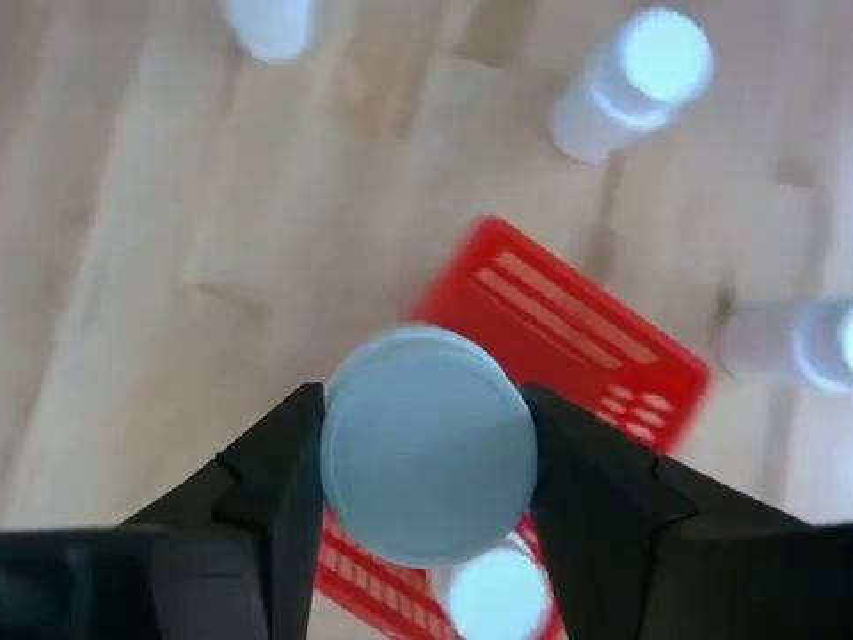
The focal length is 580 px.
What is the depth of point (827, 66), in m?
0.298
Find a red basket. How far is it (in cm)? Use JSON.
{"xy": [562, 335], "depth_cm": 26.8}
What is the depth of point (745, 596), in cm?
5.1
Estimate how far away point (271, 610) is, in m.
0.066
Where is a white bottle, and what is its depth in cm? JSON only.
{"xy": [649, 72], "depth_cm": 21.6}
